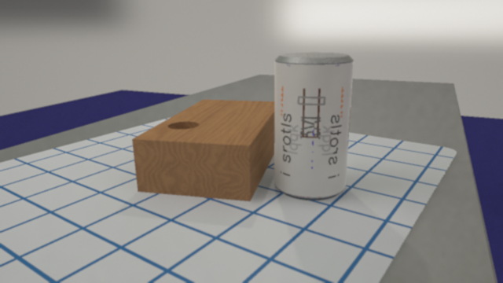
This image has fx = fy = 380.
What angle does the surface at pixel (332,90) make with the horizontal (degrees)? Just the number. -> 90
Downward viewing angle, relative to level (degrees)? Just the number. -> 17
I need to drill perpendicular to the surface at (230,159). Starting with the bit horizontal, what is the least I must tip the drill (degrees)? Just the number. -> 0
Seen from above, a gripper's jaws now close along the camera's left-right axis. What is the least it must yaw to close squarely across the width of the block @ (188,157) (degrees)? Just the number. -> 13
